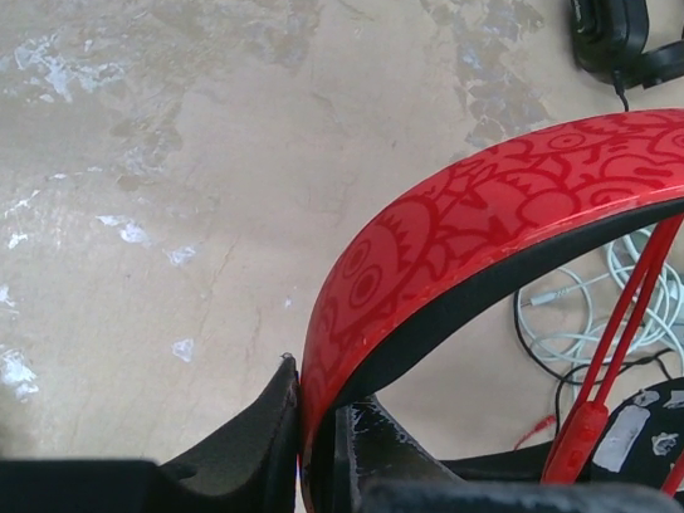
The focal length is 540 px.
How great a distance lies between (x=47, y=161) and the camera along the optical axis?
14.75 inches

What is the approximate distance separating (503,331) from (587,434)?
12.52 inches

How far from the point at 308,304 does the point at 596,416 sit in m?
0.282

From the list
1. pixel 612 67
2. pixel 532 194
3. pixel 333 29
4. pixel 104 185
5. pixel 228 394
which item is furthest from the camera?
pixel 612 67

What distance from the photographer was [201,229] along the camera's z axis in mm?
406

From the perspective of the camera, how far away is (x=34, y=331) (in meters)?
0.371

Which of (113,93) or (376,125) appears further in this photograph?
(376,125)

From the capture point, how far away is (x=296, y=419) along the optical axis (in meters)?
0.117

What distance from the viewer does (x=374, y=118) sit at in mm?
449

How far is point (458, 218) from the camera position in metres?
0.095

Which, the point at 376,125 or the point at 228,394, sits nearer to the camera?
the point at 228,394

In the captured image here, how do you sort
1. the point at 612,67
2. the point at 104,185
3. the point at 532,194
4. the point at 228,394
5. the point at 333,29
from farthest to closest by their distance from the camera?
the point at 612,67, the point at 333,29, the point at 228,394, the point at 104,185, the point at 532,194

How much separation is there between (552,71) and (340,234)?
10.28 inches

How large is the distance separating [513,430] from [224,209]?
326mm

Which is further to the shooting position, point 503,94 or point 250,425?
point 503,94

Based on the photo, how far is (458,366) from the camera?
0.473 meters

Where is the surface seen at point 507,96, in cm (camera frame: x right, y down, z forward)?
(15.0, -14.5, 48.9)

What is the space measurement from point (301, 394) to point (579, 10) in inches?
18.83

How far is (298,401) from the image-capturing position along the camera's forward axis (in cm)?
11.6

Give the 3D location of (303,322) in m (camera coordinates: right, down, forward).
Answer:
(-0.030, 0.053, 0.430)

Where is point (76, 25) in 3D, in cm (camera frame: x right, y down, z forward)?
(-18.3, -15.8, 38.1)

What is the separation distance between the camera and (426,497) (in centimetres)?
3.4
